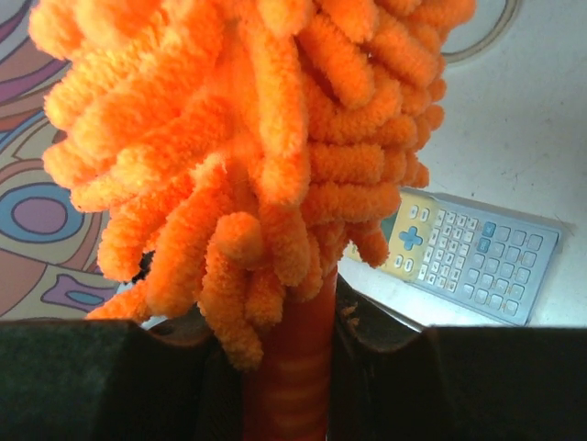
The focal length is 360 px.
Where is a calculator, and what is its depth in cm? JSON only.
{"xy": [480, 256], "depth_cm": 28.8}
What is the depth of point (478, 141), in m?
0.307
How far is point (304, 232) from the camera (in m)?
0.068
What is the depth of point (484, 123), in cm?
30.5
